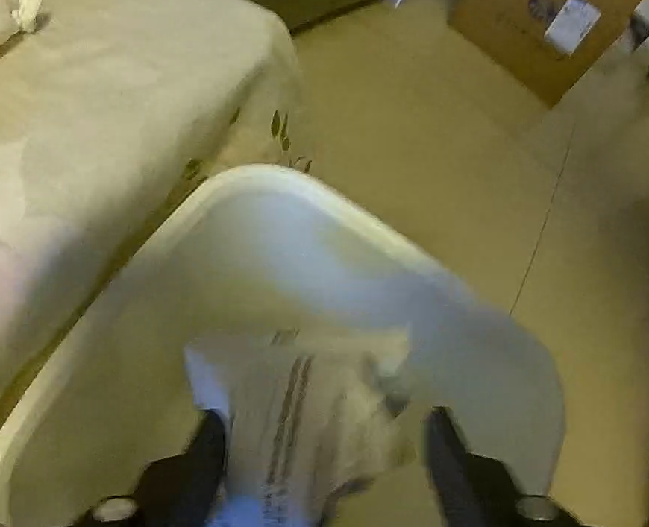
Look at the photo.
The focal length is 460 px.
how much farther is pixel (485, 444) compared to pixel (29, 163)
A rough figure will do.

13 centimeters

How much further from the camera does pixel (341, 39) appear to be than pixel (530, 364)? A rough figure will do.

55 centimeters

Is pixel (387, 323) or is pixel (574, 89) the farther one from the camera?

Pixel (574, 89)

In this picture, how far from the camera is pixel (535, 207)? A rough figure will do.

74 centimeters

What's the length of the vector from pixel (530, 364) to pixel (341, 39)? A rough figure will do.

72 centimeters

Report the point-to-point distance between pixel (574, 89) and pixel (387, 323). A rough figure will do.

121 centimeters

